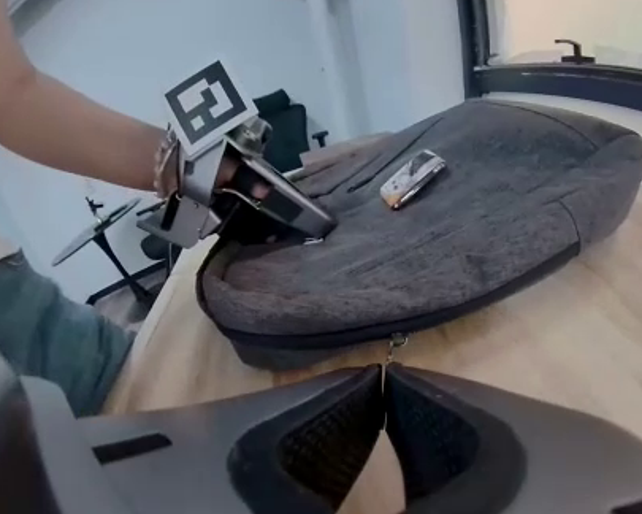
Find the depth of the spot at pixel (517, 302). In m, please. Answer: The camera is 0.125 meters from the spot at pixel (517, 302).
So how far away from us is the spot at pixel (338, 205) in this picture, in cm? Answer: The spot at pixel (338, 205) sits about 26.6 centimeters away.
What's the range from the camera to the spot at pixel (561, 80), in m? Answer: Approximately 0.349 meters.
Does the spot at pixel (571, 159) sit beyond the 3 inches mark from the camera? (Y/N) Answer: Y
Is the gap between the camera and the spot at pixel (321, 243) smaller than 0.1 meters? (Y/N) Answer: N
